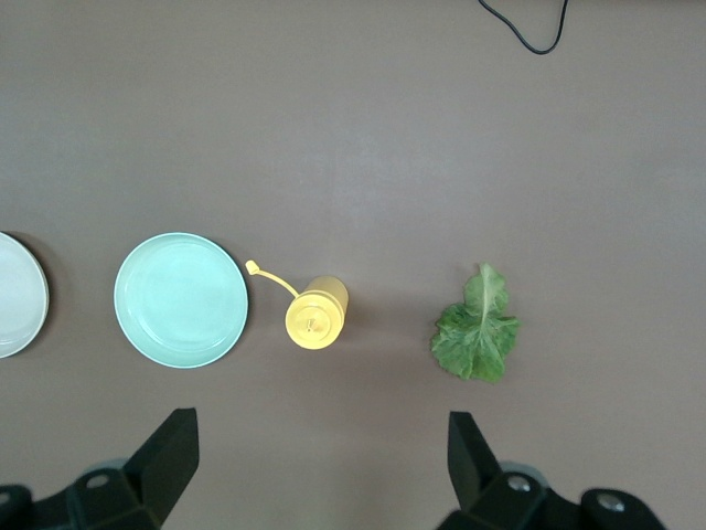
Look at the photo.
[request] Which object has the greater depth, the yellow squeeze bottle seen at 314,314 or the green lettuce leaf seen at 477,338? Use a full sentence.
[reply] Of the yellow squeeze bottle seen at 314,314 and the green lettuce leaf seen at 477,338, the more distant from the viewpoint is the green lettuce leaf.
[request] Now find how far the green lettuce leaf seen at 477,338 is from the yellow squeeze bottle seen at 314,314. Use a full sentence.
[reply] distance from the yellow squeeze bottle seen at 314,314 to the green lettuce leaf seen at 477,338 is roughly 26.8cm
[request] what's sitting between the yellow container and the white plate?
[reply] a mint-green plate
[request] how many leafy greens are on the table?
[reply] just one
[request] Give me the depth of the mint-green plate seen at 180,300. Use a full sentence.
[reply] The mint-green plate seen at 180,300 appears at a camera distance of 63.2cm.
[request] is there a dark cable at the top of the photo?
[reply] yes, a dark cable loops down at the top.
